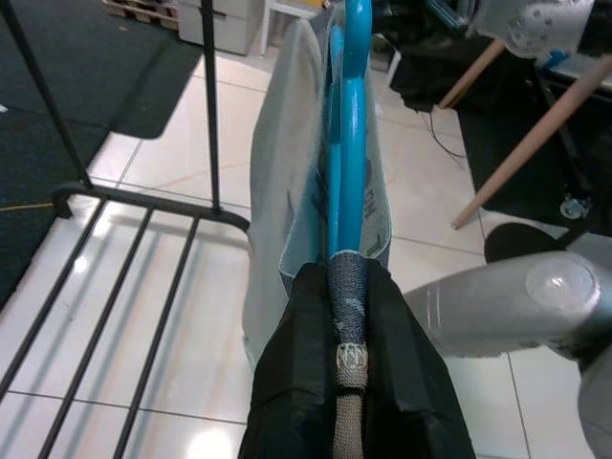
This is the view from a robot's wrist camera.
point x=20, y=410 z distance from camera = 27.7 inches
front-most of point x=195, y=261, point x=107, y=125 = point x=195, y=261
lens-to-point x=167, y=224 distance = 38.5 inches
